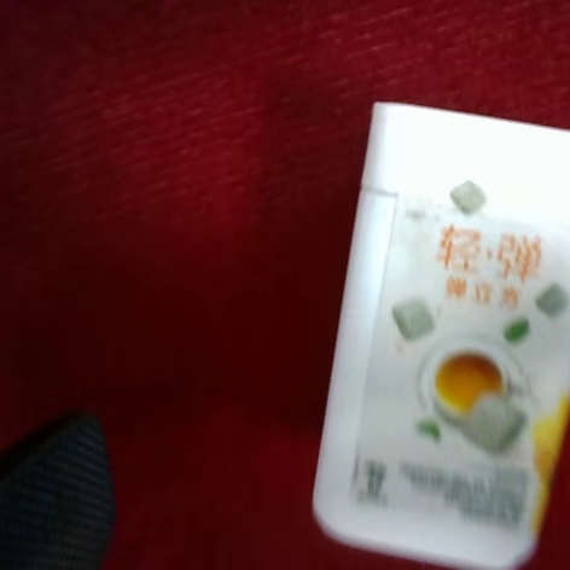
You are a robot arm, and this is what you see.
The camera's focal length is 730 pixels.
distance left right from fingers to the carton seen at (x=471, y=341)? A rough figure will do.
right 0.01 metres
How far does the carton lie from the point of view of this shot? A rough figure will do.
0.12 metres
